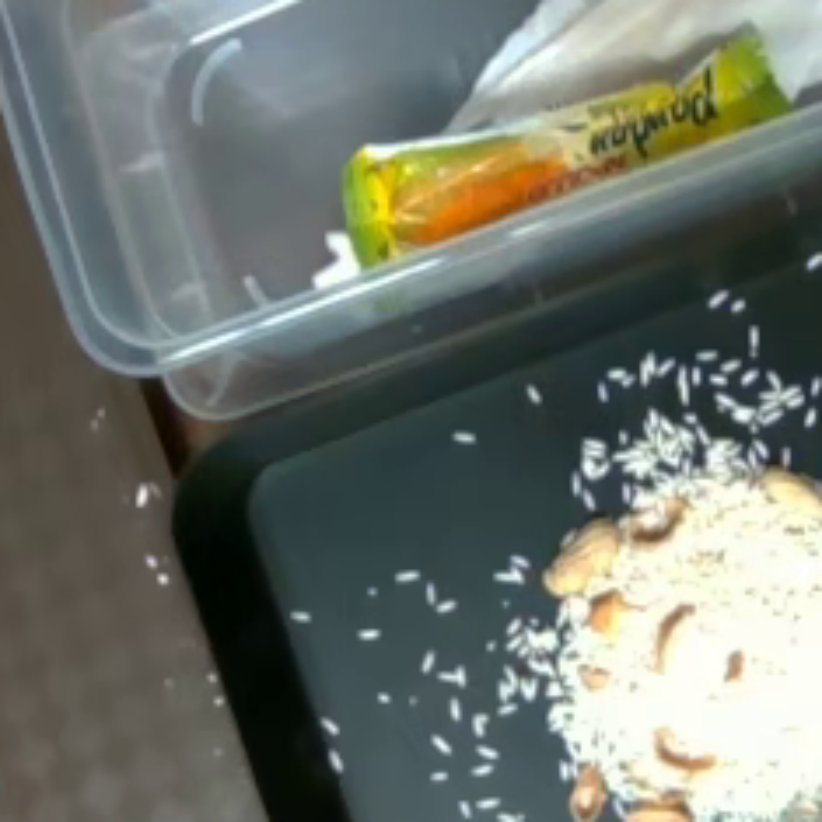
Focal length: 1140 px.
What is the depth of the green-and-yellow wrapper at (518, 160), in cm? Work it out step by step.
Actual size ≈ 13.2 cm
Endpoints: (347, 213), (774, 81)
Size in the image = √((774 − 347)² + (213 − 81)²) = 447 px
Distance from the camera = focal length × actual size / size in the image = 1140 × 13.2 / 447 = 33.7 cm
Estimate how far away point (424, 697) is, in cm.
34.5
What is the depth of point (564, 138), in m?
0.331
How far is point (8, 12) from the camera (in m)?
0.288
